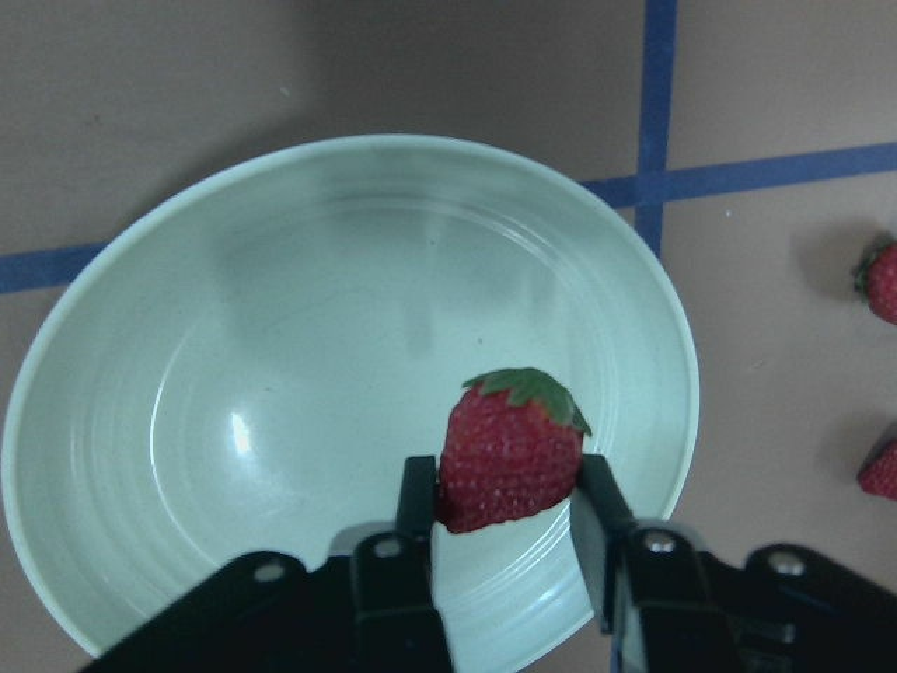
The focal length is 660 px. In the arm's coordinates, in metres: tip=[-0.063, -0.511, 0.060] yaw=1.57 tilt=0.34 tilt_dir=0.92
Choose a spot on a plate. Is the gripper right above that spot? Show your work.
Plate: at (229, 391)
Where the gripper would land: (452, 390)
Gap right in the picture ~ -0.066 m
Gap up in the picture ~ 0.011 m
Picture right, in the arm's axes = (cos(yaw), sin(yaw)) = (cos(1.57), sin(1.57)) = (0.001, 1.000)
Picture up, in the arm's axes = (-sin(yaw), cos(yaw)) = (-1.000, 0.001)
Move = gap right * picture right + gap up * picture up = -0.066 * (0.001, 1.000) + 0.011 * (-1.000, 0.001) = (-0.011, -0.066) m
New position = tip + move = (-0.063, -0.511) + (-0.011, -0.066) = (-0.074, -0.577) m
Length of the move = sqrt((-0.011)**2 + (-0.066)**2) = 0.067 m
Lined up (within 0.02 m)? 0.067 >= 0.02, so no
